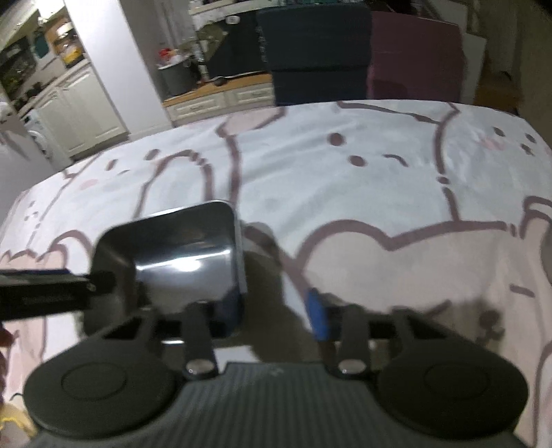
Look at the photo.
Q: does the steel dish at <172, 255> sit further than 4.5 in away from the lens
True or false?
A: true
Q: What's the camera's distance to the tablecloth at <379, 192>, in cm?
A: Its depth is about 22.6 cm.
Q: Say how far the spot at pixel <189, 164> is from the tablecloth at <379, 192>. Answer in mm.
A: 219 mm
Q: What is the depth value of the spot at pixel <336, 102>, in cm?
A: Roughly 32.6 cm from the viewpoint.
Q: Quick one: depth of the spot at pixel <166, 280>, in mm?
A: 192 mm or so.
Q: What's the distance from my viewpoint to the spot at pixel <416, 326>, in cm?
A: It's roughly 7.5 cm from the lens.
